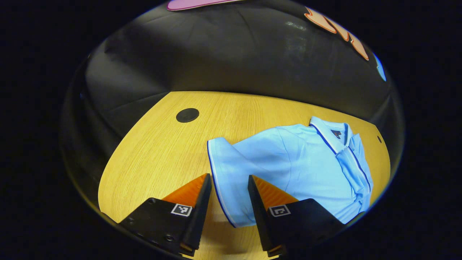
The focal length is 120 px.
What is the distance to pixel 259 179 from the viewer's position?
123 millimetres

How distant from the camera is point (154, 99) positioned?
1.050 feet

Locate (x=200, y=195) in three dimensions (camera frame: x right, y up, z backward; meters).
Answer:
(-0.029, -0.067, -0.090)

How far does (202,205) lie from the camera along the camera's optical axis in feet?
0.272

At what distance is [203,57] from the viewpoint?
0.222 metres

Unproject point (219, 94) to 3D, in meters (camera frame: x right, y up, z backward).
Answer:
(-0.032, 0.123, -0.307)

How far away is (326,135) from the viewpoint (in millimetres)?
185

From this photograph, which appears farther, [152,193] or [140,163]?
[140,163]

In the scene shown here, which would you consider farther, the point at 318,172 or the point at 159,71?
the point at 159,71

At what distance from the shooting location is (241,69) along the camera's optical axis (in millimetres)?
246

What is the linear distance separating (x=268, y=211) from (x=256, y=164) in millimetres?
89

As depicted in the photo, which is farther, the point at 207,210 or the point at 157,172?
the point at 157,172

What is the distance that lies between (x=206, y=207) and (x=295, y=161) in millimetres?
143

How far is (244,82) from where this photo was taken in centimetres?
27.6

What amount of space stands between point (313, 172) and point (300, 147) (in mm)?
57

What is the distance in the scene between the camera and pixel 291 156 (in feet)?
0.531

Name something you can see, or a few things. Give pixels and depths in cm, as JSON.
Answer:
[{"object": "wooden table", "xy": [158, 144], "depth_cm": 17.7}, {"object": "light blue shirt", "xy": [303, 163], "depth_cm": 15.2}]

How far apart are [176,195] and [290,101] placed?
0.353 m
